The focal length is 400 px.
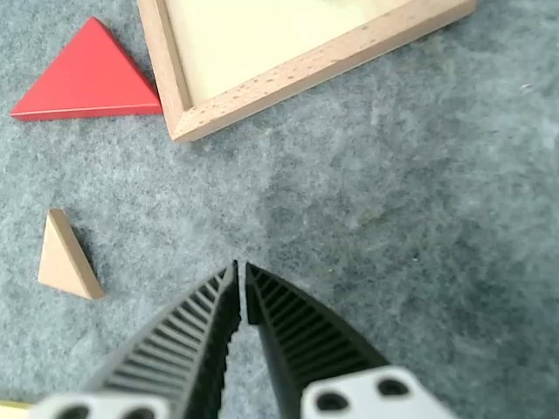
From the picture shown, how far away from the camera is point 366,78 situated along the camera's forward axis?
0.15m

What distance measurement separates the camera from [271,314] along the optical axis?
0.345 feet

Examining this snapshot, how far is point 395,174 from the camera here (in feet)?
0.48

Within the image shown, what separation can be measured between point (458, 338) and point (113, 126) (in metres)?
0.17

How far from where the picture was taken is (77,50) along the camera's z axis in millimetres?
195

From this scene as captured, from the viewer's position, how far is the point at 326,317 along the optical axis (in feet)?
0.33

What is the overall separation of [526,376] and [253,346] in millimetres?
96

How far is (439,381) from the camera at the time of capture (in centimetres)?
14.1

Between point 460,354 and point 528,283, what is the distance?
0.110 ft

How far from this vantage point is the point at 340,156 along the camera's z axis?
0.504 feet

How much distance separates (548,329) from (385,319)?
0.05 metres

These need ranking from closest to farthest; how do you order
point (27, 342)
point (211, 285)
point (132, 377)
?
point (132, 377) < point (211, 285) < point (27, 342)

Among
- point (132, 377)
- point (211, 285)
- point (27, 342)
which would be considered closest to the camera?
point (132, 377)

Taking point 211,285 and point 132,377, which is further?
point 211,285

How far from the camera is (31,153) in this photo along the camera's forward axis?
205 millimetres

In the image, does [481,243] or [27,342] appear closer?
[481,243]

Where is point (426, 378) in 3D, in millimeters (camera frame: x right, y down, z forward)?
(56, 61, 142)

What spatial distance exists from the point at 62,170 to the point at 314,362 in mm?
168

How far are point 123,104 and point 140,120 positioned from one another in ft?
0.04

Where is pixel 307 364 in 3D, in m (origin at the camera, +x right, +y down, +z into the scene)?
(0.008, 0.035, 0.087)

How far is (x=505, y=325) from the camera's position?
135mm

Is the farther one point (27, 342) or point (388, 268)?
point (27, 342)

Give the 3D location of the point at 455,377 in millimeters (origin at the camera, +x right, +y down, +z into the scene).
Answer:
(65, 60, 140)
